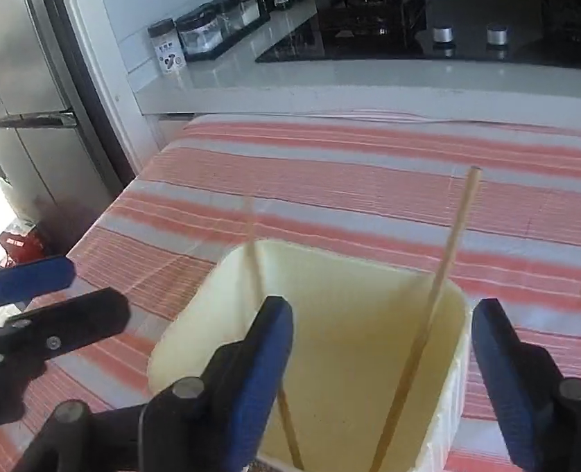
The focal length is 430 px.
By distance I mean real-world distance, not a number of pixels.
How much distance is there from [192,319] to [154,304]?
196mm

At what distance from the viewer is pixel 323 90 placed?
0.58 m

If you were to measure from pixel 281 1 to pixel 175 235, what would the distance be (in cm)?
75.3

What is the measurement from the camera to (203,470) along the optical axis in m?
0.07

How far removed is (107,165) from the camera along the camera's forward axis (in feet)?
2.89

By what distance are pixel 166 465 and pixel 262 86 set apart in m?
0.63

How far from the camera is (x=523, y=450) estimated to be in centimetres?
6.7

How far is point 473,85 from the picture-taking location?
49.0 centimetres

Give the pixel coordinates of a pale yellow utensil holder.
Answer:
[428,468]

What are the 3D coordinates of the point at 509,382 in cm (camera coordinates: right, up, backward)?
(4.5, -3.3, -7.9)

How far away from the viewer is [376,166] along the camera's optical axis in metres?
0.50

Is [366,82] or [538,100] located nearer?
[538,100]

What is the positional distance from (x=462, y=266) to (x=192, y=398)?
33.3 centimetres

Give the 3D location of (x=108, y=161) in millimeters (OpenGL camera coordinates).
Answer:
(-405, 149, -866)

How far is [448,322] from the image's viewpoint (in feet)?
0.69

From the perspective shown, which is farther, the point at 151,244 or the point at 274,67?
the point at 274,67

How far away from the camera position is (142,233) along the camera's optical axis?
52.5cm

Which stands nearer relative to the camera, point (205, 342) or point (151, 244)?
point (205, 342)
